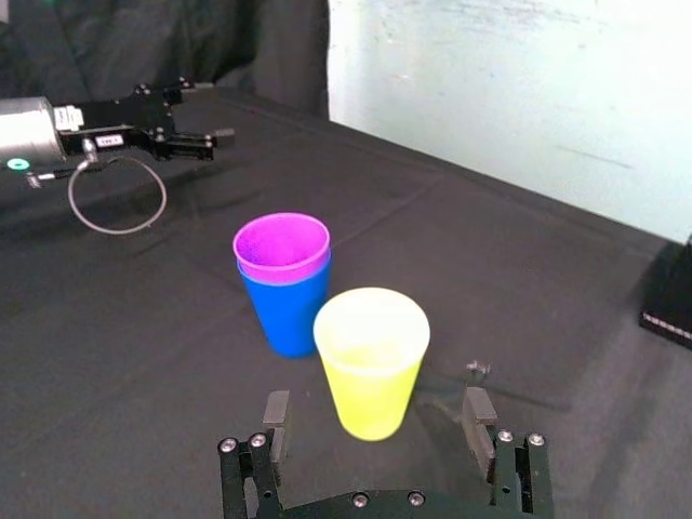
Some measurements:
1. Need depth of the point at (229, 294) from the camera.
38.3 centimetres.
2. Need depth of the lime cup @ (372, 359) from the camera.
27.6 centimetres.
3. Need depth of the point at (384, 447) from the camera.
26.9 centimetres.
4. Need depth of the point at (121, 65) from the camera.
75.4 centimetres.
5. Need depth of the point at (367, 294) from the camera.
25.9 centimetres.
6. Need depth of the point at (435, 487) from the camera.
24.9 centimetres.
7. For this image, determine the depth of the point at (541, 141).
74.6 centimetres.
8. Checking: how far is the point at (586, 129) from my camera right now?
68.3 centimetres.
